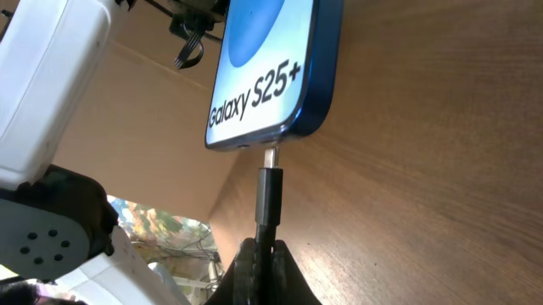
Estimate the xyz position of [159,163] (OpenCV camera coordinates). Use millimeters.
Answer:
(-334, 35, 834)

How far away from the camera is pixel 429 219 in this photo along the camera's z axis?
0.312 meters

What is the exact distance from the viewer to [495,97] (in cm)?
30.2

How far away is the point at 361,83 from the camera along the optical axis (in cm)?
50.6

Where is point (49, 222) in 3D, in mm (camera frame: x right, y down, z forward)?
(-179, 58, 222)

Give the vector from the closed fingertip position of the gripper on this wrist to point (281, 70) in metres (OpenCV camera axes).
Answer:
(0.003, -0.056, -0.021)

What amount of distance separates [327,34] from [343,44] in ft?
1.953

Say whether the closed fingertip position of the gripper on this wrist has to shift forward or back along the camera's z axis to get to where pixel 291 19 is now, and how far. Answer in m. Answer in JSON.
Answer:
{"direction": "back", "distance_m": 0.019}

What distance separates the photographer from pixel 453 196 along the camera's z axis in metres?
0.300

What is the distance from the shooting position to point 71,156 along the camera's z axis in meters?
0.759

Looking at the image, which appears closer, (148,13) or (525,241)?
(525,241)

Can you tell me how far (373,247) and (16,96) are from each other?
1.304ft

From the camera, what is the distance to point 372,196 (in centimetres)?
39.0

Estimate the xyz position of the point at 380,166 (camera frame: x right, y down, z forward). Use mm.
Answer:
(161, 22, 398)

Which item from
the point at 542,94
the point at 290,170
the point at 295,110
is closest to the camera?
the point at 295,110

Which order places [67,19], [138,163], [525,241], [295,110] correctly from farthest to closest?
[138,163] > [525,241] > [67,19] > [295,110]

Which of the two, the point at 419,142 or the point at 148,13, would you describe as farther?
the point at 148,13

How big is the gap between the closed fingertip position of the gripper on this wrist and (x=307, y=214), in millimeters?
412

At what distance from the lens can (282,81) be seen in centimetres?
7.2

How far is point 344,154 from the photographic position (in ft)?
1.547

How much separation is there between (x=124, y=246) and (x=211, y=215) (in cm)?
58.6

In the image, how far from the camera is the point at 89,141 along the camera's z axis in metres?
0.763

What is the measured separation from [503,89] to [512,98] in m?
0.016

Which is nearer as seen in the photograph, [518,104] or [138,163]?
[518,104]

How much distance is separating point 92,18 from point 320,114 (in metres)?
0.231

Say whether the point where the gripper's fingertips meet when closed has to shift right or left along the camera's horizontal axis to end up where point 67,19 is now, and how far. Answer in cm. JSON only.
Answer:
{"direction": "left", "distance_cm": 15.2}

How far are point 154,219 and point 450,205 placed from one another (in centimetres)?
216.4
